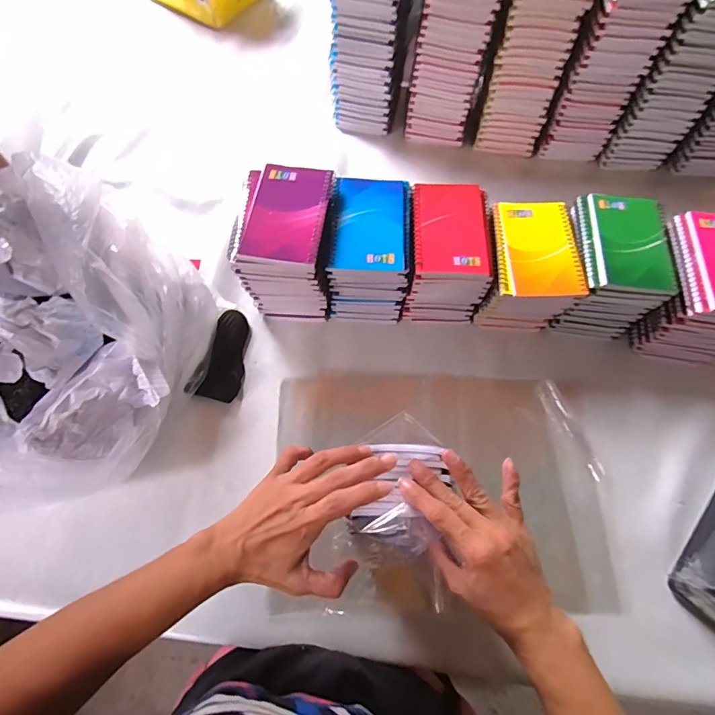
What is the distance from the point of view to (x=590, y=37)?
0.55 m

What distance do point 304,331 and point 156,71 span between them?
0.54 metres

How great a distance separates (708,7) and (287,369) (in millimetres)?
651

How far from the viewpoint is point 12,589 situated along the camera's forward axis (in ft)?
1.46

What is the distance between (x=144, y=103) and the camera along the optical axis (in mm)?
701

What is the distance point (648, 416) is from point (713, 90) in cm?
44.5

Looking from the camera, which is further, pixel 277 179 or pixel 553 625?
pixel 277 179

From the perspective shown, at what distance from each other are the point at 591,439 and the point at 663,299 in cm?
17.6

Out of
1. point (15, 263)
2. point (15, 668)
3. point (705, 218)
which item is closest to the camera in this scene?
point (15, 668)

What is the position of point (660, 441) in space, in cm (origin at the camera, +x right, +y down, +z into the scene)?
(36.3, 10.0, 51.5)

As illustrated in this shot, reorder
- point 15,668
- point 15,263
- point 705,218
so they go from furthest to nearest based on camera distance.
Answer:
point 705,218, point 15,263, point 15,668

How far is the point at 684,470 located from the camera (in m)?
0.50

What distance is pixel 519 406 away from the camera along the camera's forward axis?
0.53 meters

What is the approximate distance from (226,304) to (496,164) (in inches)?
19.28

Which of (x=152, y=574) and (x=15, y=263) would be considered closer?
(x=152, y=574)

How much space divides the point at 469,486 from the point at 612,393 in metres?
0.31

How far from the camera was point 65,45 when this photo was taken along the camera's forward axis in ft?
2.44

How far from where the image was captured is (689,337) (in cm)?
50.8

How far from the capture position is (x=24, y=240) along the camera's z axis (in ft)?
1.49

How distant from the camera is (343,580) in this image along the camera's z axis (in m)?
0.34

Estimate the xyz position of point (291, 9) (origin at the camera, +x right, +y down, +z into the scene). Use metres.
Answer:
(-0.122, -0.646, 0.799)

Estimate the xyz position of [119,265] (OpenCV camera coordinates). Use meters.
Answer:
(-0.255, -0.098, 0.462)

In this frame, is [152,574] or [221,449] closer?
[152,574]
